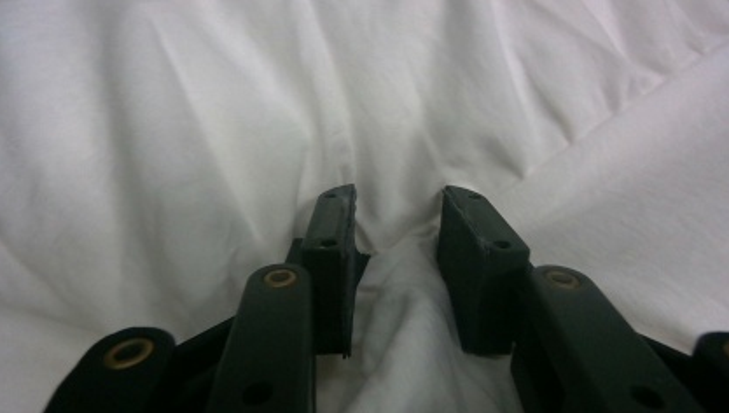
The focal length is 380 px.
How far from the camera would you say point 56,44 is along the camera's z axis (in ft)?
0.450

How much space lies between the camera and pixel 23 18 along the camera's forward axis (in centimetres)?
13.5

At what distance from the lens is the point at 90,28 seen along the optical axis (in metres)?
0.140

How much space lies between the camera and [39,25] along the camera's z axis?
0.447 feet

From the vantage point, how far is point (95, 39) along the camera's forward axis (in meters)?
0.140

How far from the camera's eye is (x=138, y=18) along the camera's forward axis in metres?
0.142

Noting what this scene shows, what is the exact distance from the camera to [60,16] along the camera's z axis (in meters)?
0.138

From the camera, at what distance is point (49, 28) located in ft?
0.450
